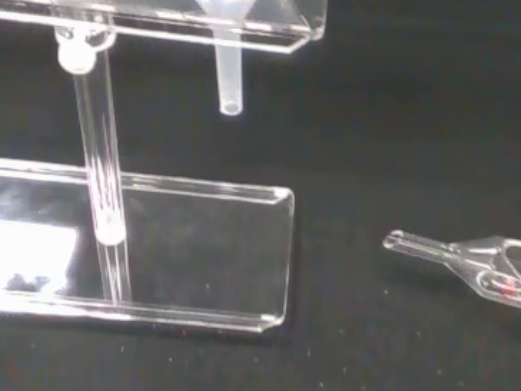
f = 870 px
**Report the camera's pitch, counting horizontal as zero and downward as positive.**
49 degrees

